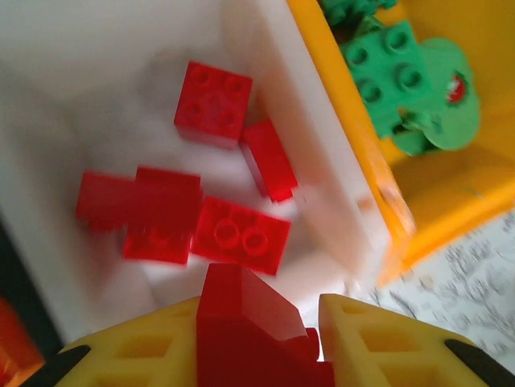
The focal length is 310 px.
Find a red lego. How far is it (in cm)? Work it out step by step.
Pixel: (213, 101)
Edges: (180, 98), (245, 114)
Apparent size = √((245 - 180)² + (114 - 98)²) = 67 px
Real size ≈ 3.1 cm
Depth = focal length · real size / apparent size = 310 · 3.1 / 67 = 14.3 cm
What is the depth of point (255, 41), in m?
0.133
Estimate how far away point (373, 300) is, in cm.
20.4
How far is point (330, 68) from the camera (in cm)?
11.6
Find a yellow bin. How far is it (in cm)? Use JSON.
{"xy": [453, 191], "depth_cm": 18.3}
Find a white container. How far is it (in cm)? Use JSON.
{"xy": [88, 101], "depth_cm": 17.7}
